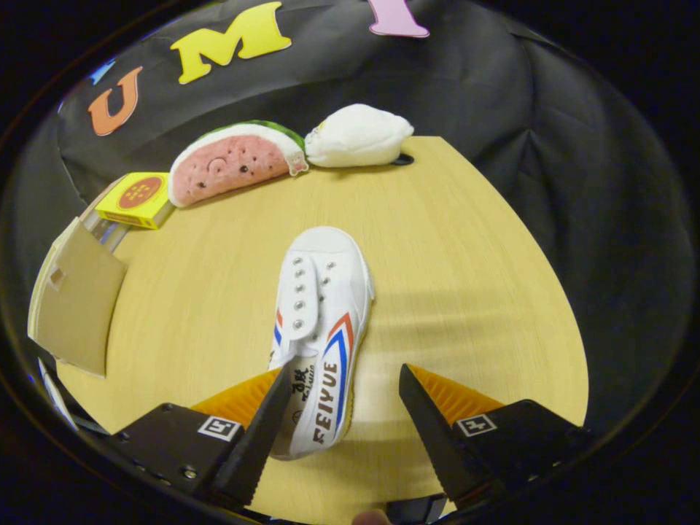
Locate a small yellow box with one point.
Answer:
(137, 198)

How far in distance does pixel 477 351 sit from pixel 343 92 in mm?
701

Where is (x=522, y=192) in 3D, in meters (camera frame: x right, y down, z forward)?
(0.602, -0.284, 0.620)

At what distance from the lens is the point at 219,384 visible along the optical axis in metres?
0.167

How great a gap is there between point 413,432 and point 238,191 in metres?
0.500

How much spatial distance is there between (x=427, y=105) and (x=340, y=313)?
70.2cm

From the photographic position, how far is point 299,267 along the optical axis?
193 millimetres

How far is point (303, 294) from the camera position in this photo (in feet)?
0.567

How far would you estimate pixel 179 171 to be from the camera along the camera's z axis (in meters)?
0.329

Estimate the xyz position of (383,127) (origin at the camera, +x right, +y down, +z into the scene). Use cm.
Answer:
(5.4, -25.2, 32.0)

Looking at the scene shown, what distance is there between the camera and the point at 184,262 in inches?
11.24

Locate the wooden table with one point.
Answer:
[459, 277]

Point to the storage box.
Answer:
(76, 306)

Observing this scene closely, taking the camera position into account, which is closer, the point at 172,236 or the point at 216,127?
the point at 172,236

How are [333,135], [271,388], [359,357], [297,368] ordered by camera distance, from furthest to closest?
[333,135] > [359,357] > [297,368] > [271,388]

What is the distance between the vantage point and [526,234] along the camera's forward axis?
0.829ft

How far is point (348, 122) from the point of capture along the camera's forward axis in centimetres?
32.0

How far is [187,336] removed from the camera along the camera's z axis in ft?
0.668

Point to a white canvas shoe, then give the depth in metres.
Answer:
(321,327), 0.164 metres

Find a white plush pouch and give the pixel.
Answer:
(357, 135)

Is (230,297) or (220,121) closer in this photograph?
(230,297)

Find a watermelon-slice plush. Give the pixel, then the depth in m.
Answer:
[232,160], 0.343 m

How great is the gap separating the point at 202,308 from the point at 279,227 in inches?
6.18
